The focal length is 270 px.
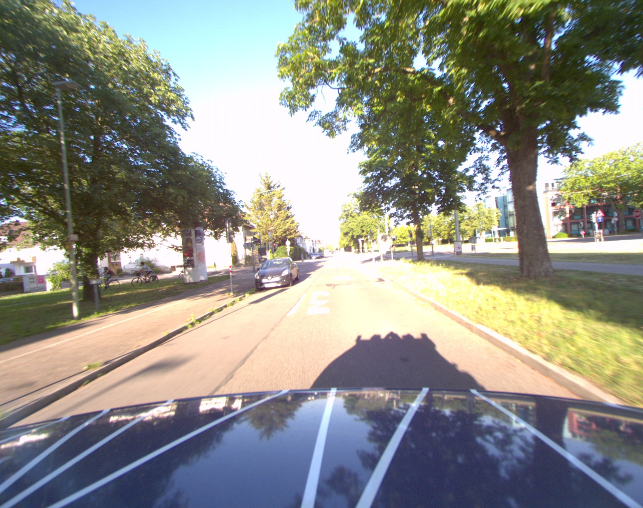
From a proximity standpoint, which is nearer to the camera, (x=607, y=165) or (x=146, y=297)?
(x=146, y=297)

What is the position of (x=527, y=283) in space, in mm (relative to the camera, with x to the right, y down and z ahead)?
(5688, 807, 7225)

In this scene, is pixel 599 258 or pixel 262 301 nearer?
pixel 262 301

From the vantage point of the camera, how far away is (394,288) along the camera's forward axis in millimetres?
10910

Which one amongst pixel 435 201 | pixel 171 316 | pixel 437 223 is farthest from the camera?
pixel 437 223

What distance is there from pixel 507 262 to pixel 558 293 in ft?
30.4

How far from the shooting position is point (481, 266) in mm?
13469

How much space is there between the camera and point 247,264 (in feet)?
158

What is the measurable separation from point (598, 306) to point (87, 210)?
1757 cm

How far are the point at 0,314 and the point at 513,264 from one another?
24266 mm

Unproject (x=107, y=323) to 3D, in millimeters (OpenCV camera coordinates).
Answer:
(-6245, 2039, 8297)

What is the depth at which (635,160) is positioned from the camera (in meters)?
46.6

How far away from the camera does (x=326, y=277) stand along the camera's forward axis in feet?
56.4

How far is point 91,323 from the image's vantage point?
8555 mm

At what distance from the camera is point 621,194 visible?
5021 centimetres

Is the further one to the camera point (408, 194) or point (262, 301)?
point (408, 194)

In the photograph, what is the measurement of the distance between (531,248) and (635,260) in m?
7.94

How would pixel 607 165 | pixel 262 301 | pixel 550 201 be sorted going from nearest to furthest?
1. pixel 262 301
2. pixel 607 165
3. pixel 550 201

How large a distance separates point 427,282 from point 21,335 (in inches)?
475

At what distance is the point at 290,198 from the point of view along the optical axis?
5000cm

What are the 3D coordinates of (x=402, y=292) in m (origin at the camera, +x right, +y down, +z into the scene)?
(3.05, 1.44, 10.01)

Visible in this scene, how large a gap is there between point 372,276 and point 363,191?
6937 millimetres

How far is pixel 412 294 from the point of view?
871 centimetres
